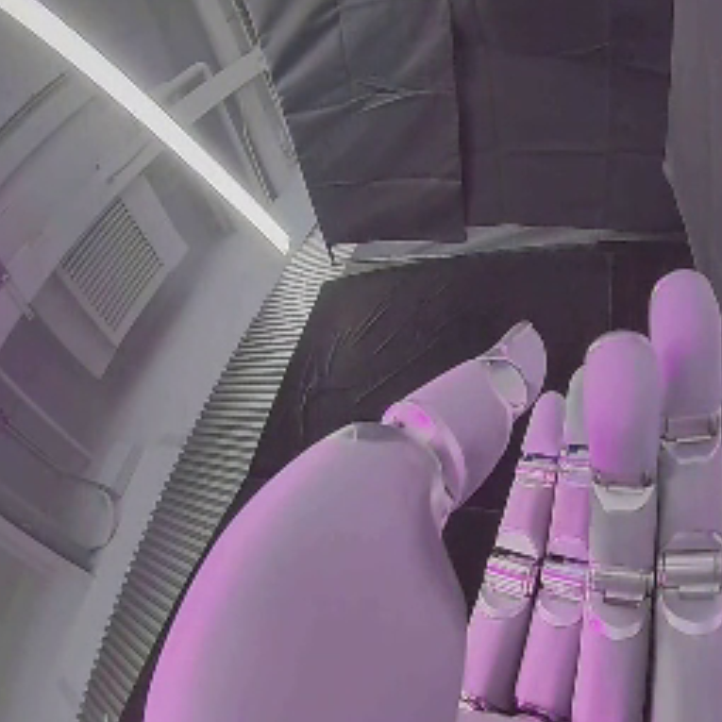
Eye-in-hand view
1. What is the Euclidean distance between the spot at pixel column 219, row 259 and the spot at pixel column 114, row 706? Use meters.
1.74 meters.
2. Which of these two is further from the camera: the spot at pixel column 219, row 259, the spot at pixel column 256, row 417?
The spot at pixel column 219, row 259.
3. Along the viewing direction, how far away is the spot at pixel column 114, row 706? Use meters.
0.83 meters.
4. Given 0.6 meters, is the spot at pixel column 157, row 431 nearer the camera than that?
No.
5. Does the camera see the spot at pixel column 363, row 250 from a shorter distance than the spot at pixel column 556, row 298?
No.
6. The spot at pixel column 157, row 431 and the spot at pixel column 256, row 417: distance? Use meters.
0.54 meters.
7. How far is the spot at pixel column 621, row 270 from me, looking through this camera? Use meters.
0.93 meters.
